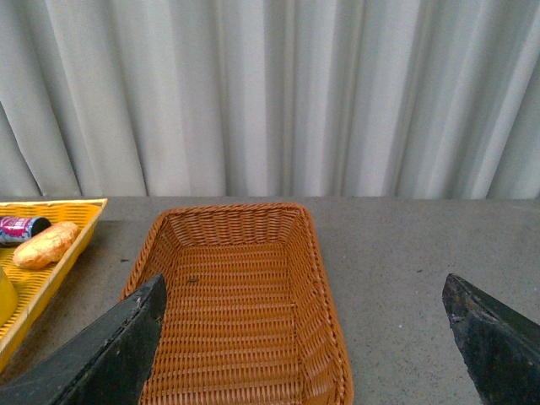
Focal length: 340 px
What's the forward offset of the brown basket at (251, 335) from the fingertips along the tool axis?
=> approx. 7.7 inches
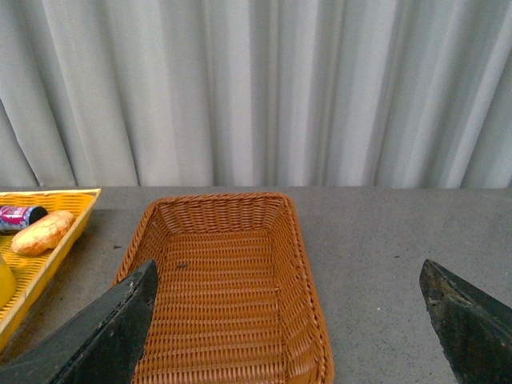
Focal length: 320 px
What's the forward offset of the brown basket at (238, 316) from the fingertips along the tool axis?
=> approx. 7.8 inches
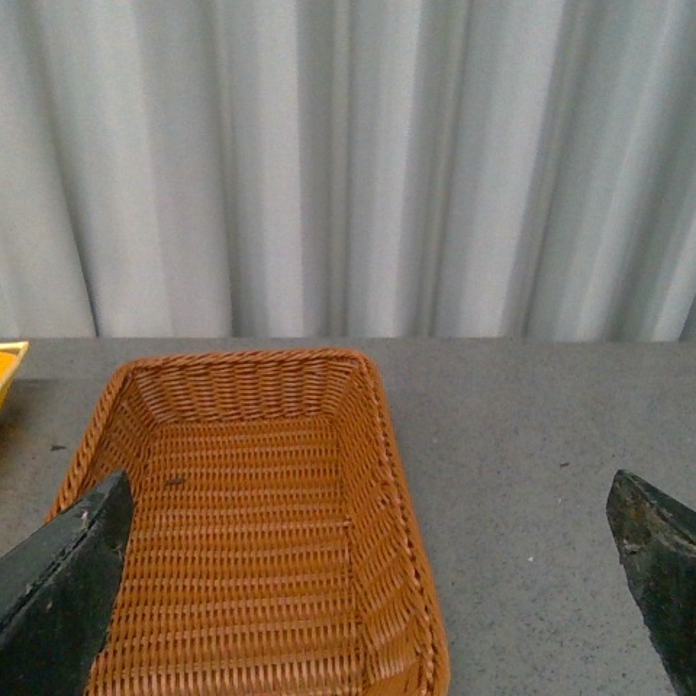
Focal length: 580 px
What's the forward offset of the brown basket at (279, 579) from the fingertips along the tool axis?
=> approx. 7.6 inches
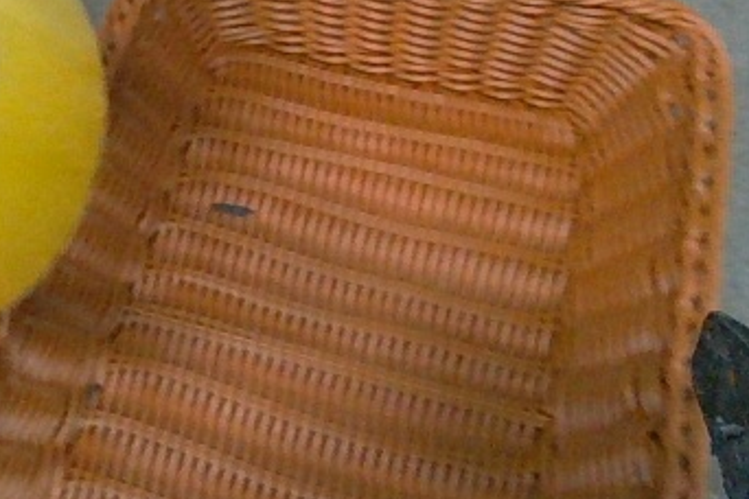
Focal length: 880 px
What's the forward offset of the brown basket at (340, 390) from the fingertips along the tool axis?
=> approx. 6.6 inches
